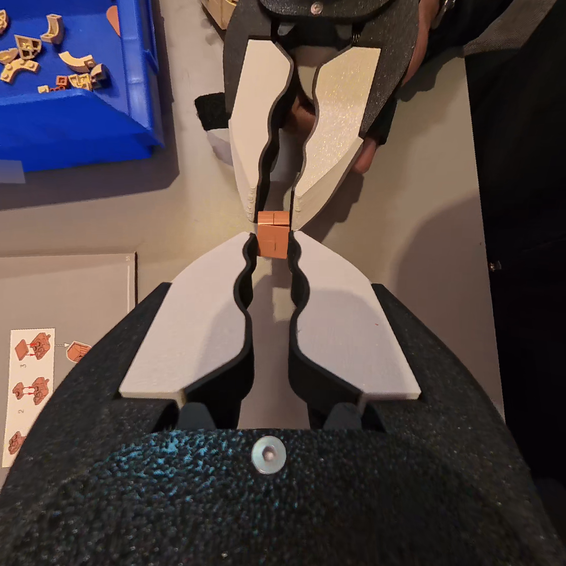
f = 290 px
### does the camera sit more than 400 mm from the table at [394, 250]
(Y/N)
N.

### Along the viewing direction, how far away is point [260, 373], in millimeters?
Approximately 242 mm.

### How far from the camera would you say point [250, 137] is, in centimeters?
Approximately 14 cm.

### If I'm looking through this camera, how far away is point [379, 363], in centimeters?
Approximately 7 cm.

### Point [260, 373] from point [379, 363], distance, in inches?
Approximately 7 in.

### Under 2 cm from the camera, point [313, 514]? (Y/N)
N.

